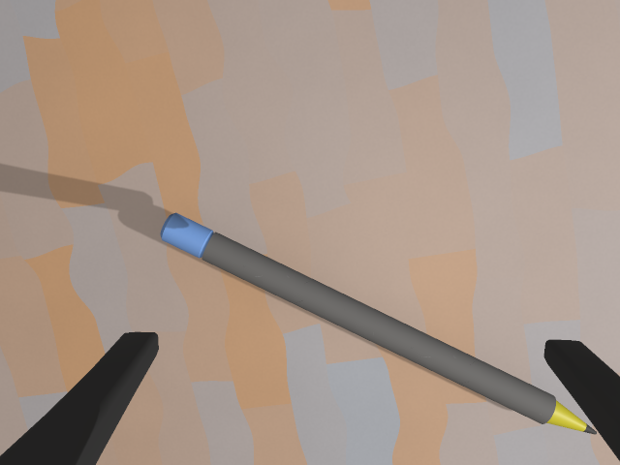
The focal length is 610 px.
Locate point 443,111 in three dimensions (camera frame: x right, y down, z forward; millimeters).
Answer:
(35, -32, 162)

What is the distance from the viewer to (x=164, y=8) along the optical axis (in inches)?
6.45

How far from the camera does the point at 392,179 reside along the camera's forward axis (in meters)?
0.167

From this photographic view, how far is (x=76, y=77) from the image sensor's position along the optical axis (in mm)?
169

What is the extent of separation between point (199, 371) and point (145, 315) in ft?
0.076

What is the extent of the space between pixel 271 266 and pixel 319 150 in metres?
0.034

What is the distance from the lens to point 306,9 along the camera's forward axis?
16.0cm

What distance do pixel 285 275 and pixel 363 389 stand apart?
1.69 inches

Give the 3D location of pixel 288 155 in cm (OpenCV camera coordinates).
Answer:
(-0.6, -2.1, 16.8)

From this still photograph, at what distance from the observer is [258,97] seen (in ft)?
0.544

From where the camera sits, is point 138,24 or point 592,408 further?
point 138,24

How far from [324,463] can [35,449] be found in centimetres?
12.2

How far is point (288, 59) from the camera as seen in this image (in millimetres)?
163

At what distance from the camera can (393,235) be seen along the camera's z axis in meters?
0.169

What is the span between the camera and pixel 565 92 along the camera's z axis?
158 mm

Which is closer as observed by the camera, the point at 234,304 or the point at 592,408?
the point at 592,408
